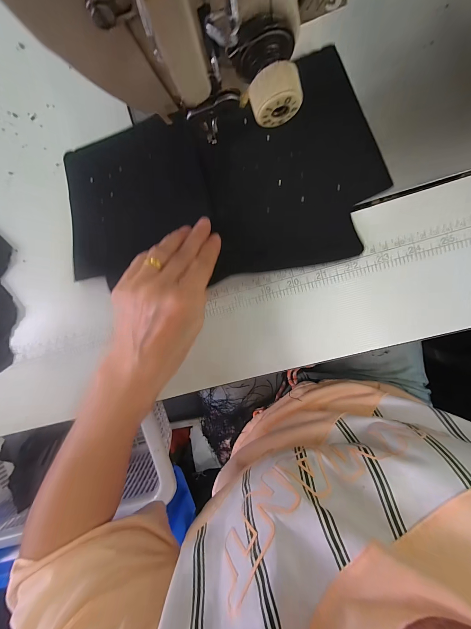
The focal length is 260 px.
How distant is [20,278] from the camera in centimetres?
26.3

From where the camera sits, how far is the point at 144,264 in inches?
7.76

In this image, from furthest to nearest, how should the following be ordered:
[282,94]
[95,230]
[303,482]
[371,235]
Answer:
[95,230]
[371,235]
[303,482]
[282,94]

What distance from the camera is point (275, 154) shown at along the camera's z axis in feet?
0.732

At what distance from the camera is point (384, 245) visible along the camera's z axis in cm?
22.1

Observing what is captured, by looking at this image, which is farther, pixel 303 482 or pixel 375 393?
pixel 375 393

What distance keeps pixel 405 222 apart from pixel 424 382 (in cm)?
32.5

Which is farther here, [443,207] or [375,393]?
[375,393]

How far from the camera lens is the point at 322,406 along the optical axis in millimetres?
319

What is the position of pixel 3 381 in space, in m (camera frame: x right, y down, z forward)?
(-0.244, 0.070, 0.277)

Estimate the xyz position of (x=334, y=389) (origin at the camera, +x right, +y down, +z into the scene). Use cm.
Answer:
(12.1, 9.2, 32.2)

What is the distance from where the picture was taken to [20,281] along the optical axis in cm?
26.3

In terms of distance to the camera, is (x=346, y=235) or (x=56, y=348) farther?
(x=56, y=348)

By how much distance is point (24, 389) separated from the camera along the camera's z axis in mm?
279

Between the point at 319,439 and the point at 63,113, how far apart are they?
0.399 metres

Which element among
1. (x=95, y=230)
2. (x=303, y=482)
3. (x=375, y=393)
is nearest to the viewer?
(x=303, y=482)

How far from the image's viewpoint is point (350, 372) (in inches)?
17.36

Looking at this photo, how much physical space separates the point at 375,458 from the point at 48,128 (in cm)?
40.6

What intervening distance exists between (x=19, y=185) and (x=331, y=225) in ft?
0.963

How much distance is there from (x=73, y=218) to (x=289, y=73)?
232 millimetres

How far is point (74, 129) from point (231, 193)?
163 mm

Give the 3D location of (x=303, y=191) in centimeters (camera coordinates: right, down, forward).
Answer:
(5.8, -10.5, 22.5)

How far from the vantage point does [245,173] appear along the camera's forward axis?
22.8 cm
